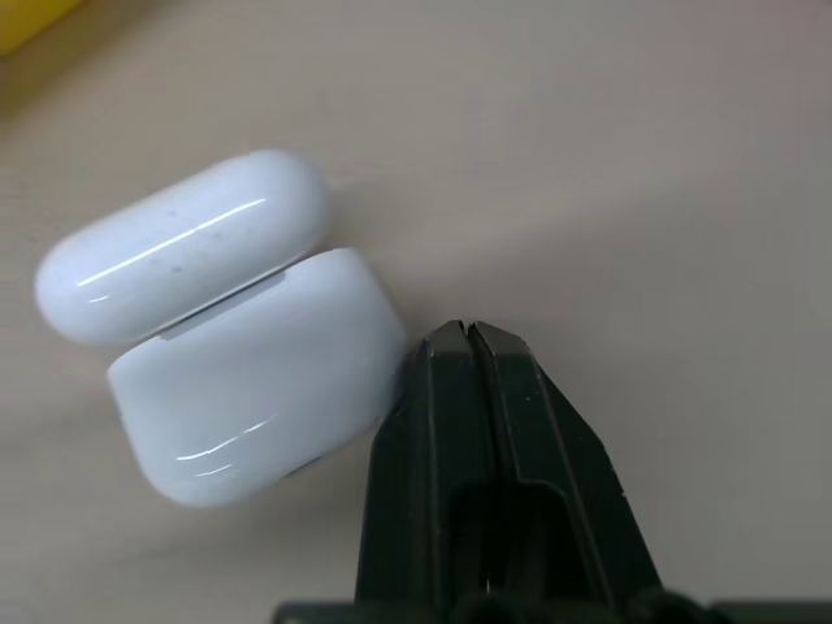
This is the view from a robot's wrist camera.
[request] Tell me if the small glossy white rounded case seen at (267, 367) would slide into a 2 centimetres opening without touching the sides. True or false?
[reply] false
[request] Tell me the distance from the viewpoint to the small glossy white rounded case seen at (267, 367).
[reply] 8.6 centimetres
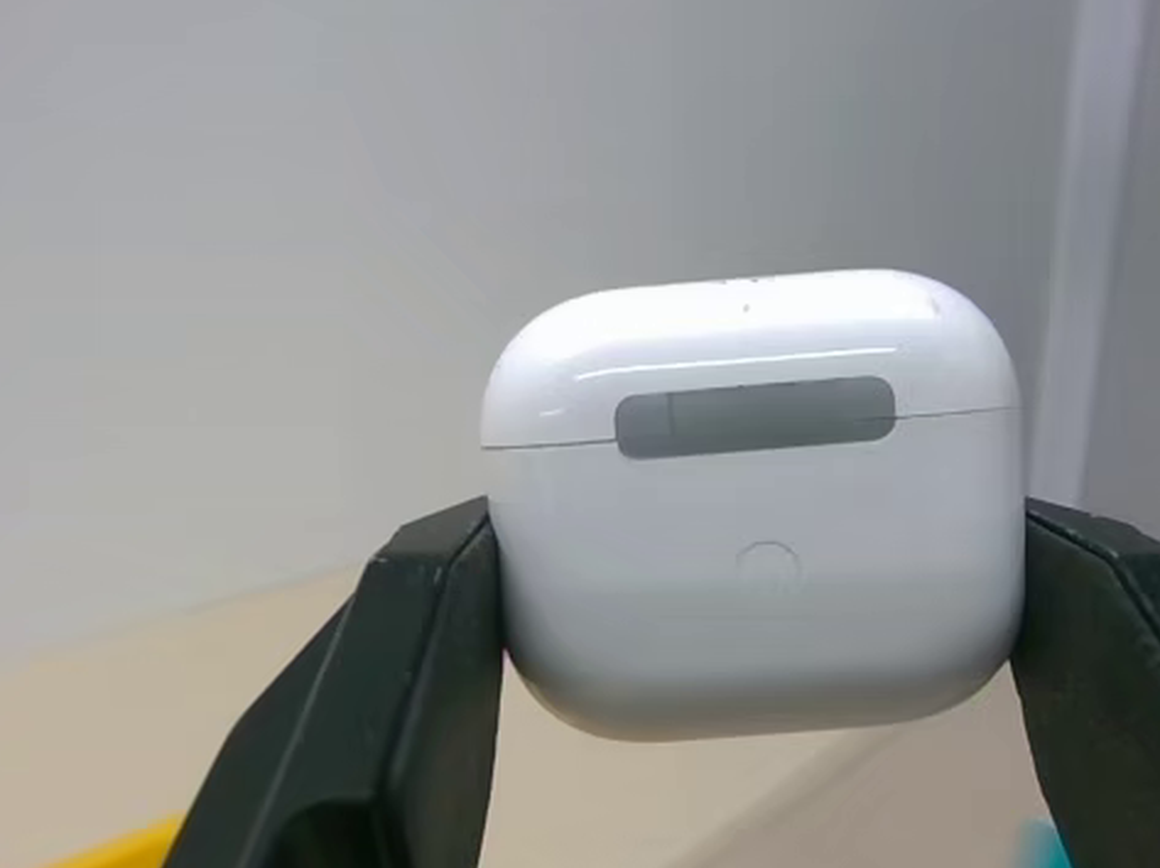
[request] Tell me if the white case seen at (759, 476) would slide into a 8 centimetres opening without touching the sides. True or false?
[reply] true
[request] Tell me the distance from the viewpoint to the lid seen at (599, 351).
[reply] 8.5 centimetres
